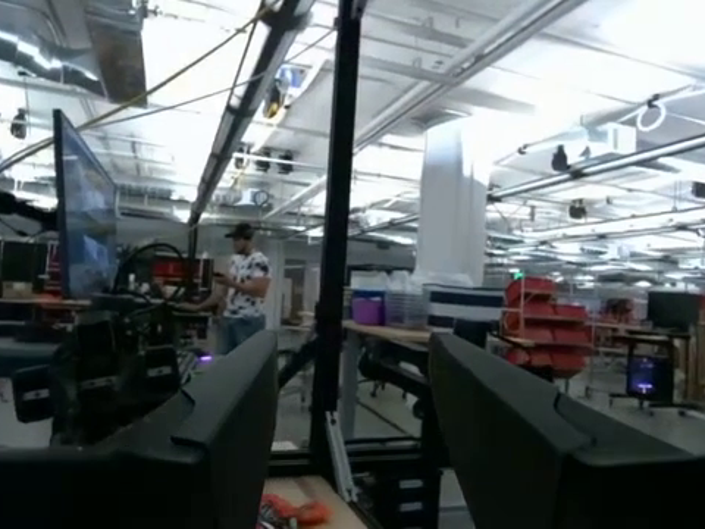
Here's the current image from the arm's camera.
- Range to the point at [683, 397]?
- 529cm
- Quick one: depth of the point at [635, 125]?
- 436cm
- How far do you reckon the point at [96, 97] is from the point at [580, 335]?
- 505cm
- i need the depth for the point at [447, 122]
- 422cm
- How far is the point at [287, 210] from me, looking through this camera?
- 501cm
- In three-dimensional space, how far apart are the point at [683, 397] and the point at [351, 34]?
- 593cm
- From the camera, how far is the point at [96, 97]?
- 368cm
